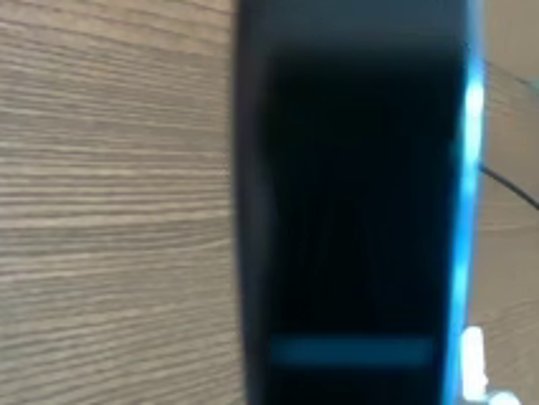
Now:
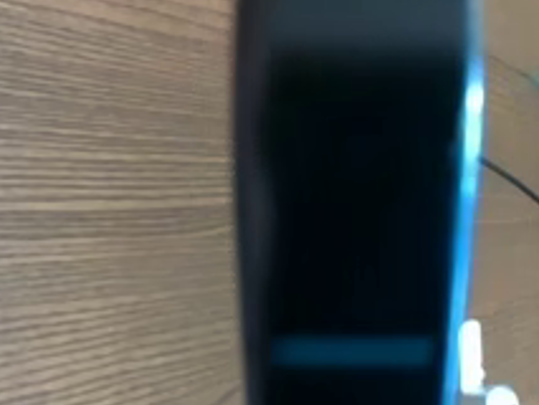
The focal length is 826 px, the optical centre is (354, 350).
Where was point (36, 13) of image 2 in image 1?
[34, 32]
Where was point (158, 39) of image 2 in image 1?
[155, 54]
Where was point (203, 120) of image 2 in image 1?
[202, 133]
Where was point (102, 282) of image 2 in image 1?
[103, 296]
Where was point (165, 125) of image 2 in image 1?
[164, 139]
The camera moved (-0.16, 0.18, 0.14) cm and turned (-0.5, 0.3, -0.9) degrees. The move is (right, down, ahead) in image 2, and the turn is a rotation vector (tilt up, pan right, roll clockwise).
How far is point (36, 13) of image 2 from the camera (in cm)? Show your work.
In image 1: (34, 32)
Lens distortion: small
Without the rotation = (34, 32) rotated by (0.5, -0.3, 0.9) degrees = (33, 18)
Disparity in y = 18 - 13 = 5 px, too small to triangulate
Depth: about 32.7 cm
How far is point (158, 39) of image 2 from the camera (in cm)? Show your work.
In image 1: (155, 54)
Lens distortion: small
Without the rotation = (155, 54) rotated by (0.5, -0.3, 0.9) degrees = (155, 42)
Disparity in x = 155 - 158 = -3 px, too small to triangulate
Depth: about 39.0 cm
